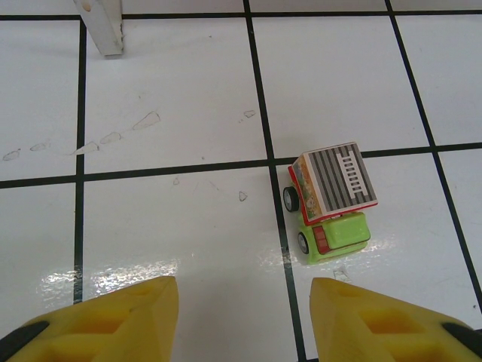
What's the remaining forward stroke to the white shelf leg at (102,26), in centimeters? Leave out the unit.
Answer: 9.9
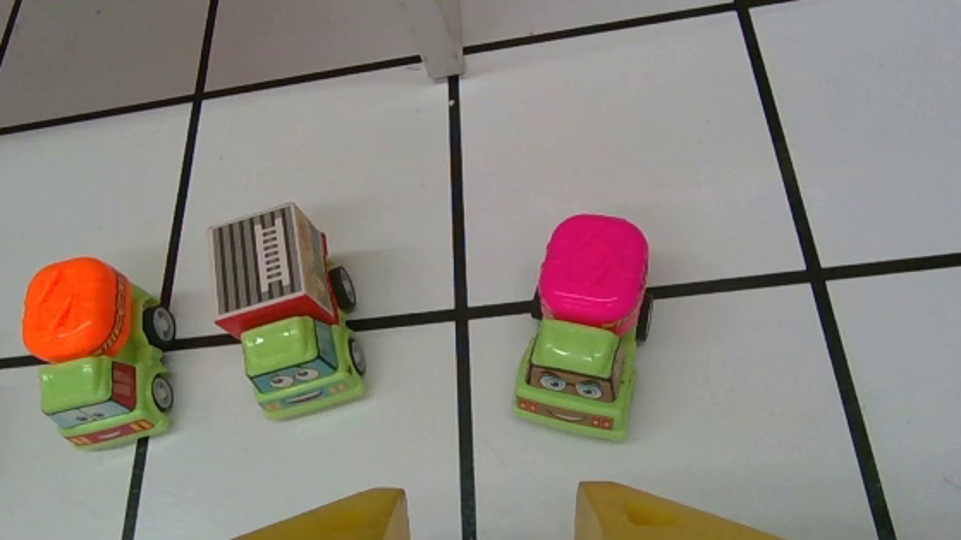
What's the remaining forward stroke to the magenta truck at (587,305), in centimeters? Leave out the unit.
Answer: 7.3
